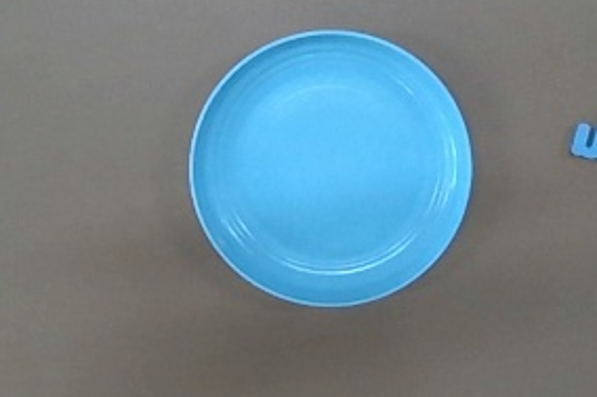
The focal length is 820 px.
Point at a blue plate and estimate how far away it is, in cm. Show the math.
Position in the image: (328, 143)
Edge pixels: (192, 169), (469, 169)
Apparent span = 469 − 192 = 277 px
Physical span ≈ 19.4 cm
Depth = focal length × physical span / apparent span = 820 × 19.4 / 277 = 57.4 cm
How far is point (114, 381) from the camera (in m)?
0.62
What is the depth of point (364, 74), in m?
0.57
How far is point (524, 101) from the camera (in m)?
0.58
